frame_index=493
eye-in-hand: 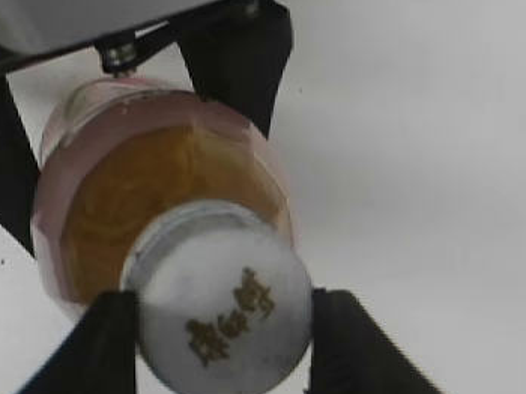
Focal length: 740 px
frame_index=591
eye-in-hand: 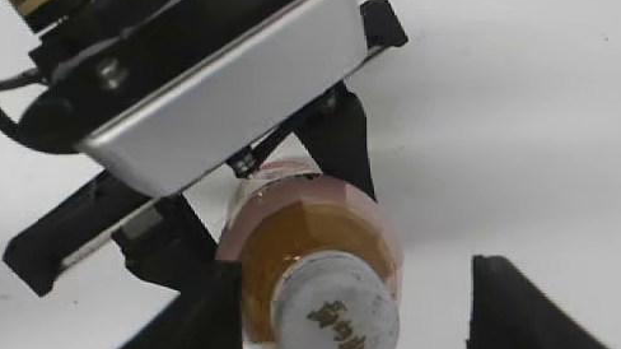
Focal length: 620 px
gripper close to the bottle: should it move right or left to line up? Left.
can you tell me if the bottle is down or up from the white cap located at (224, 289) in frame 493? Up.
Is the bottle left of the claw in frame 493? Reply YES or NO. YES.
